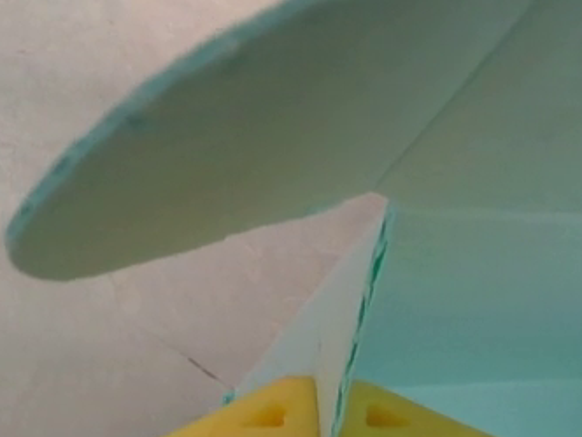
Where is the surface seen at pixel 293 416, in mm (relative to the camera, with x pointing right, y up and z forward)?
(0, -23, 83)

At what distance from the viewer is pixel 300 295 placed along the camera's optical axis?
0.219 meters

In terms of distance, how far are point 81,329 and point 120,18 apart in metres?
0.137

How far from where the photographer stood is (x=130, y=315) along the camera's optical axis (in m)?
0.204

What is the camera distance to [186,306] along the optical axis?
0.686 ft

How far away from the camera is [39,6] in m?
0.271

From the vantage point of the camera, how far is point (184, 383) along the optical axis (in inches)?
7.70

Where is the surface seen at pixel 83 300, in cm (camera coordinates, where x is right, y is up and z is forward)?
(-6.0, -2.3, 20.3)

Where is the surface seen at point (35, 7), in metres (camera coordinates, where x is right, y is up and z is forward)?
(-0.101, 0.083, 0.270)

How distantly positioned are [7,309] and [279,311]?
77mm

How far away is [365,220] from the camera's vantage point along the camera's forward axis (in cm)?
24.2

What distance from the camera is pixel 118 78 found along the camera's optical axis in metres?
0.257

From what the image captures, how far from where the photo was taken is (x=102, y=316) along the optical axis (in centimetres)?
20.2

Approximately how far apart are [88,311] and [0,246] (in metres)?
0.034

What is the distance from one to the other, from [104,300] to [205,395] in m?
0.041

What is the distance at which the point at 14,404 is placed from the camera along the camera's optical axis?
183 mm

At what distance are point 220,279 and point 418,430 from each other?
143 millimetres
